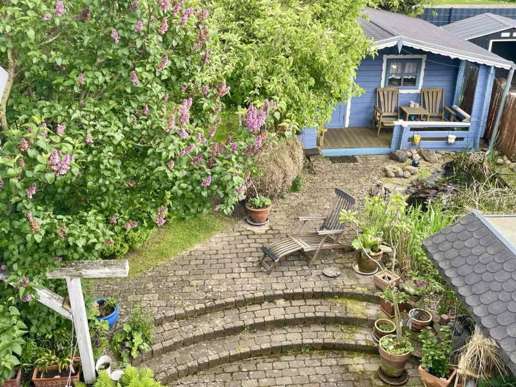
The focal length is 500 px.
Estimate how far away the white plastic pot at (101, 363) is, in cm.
659.8
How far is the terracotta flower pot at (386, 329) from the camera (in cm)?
740.6
